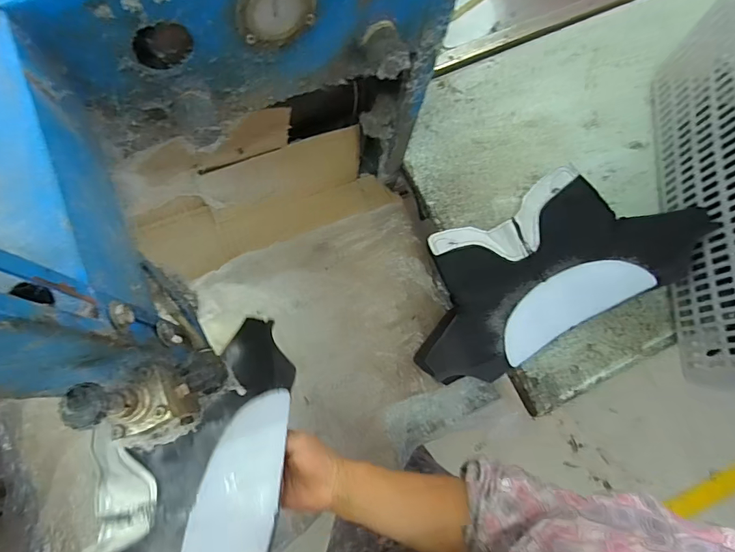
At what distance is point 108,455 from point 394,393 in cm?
36.9

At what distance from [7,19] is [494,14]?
0.72 meters

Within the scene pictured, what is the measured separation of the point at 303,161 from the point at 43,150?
1.418 ft

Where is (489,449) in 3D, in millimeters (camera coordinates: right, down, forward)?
(356, 514, 1271)

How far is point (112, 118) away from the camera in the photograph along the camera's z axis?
306mm

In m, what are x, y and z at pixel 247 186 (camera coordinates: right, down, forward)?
(-0.176, -0.129, 0.598)

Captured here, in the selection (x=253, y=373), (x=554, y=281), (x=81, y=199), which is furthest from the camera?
(x=554, y=281)

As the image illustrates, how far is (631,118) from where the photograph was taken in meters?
0.68

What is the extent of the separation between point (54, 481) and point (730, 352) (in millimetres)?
866

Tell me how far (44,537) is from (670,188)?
0.98m

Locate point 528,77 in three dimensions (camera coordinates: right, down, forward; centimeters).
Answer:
(25.5, -31.8, 69.2)

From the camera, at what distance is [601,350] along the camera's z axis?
23.36 inches

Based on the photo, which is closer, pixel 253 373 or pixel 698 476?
pixel 253 373

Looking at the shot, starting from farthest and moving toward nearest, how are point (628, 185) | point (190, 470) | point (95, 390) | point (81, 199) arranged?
point (628, 185)
point (190, 470)
point (81, 199)
point (95, 390)

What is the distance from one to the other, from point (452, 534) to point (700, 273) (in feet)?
1.49

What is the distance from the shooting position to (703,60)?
0.60m

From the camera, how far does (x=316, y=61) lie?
0.36 meters

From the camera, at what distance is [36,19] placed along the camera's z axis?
0.22m

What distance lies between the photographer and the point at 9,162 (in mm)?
191

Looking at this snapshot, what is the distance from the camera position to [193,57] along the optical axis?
0.972 ft

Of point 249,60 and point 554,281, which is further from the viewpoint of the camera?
point 554,281

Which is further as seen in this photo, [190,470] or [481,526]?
[190,470]

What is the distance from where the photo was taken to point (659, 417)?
126.5 centimetres
